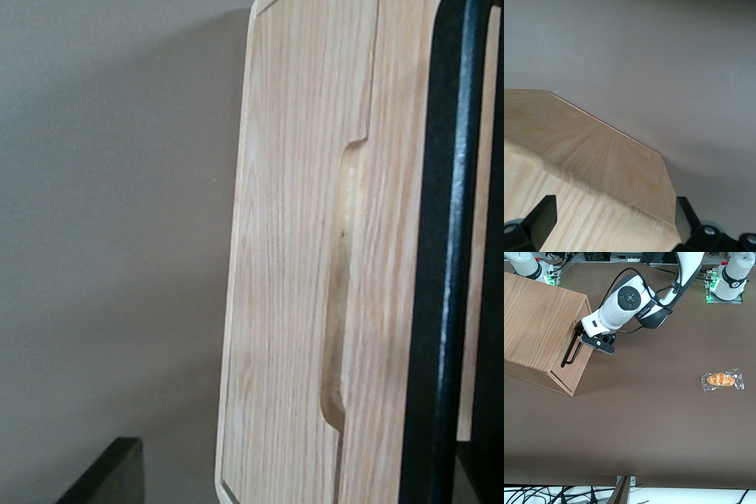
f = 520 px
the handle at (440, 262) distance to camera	12.6 cm
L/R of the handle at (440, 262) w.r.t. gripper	right
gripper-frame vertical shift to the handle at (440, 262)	5.6 cm up
